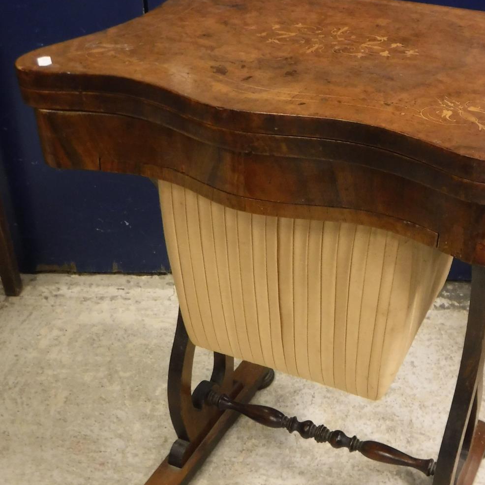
**Question:** depth of the pleated cream fabric bag
A: 0.40 metres
B: 0.74 metres
C: 2.62 metres
D: 1.40 metres
**Answer:** D

**Question:** For my depth test, please say which of the wooden table top and the lyre-shaped trestle leg located at x=449, y=469 is the farther object.
A: the wooden table top
B: the lyre-shaped trestle leg
**Answer:** B

